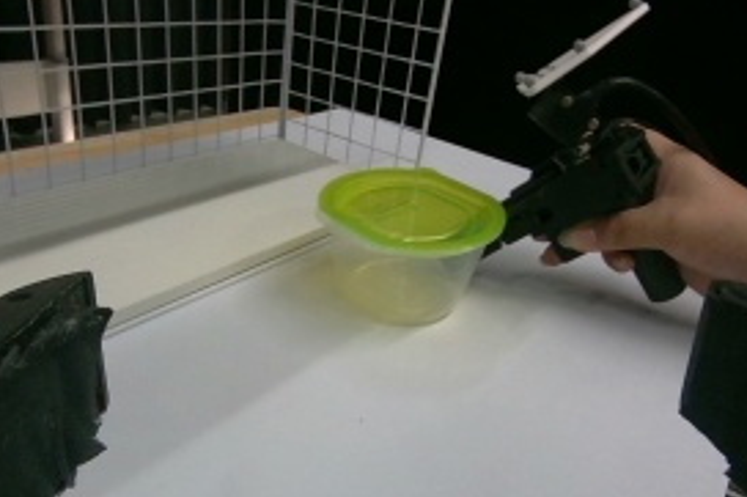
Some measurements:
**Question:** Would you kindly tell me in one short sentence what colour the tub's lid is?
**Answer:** The lid is bright green.

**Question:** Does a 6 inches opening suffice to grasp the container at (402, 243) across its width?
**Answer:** yes

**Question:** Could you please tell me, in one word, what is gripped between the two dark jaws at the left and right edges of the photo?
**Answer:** Nothing

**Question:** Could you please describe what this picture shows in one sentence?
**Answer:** A clear plastic tub with a green lid sits on a white surface near a wire grid, while a person's hand holds a black device beside it and dark gripper jaws show at the photo's edges.

